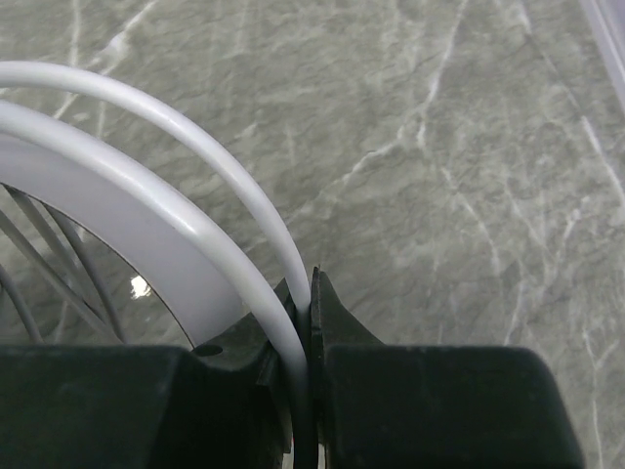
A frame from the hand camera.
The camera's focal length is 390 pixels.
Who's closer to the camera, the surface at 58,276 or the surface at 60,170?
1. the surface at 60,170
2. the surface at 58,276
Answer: 1
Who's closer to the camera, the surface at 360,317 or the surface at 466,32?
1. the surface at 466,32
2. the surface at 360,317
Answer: 2
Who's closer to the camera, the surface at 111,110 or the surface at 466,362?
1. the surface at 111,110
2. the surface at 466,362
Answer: 2
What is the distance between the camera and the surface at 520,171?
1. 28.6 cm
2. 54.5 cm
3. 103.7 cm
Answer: 1
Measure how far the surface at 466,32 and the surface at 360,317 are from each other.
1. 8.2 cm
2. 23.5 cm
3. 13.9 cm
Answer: 2
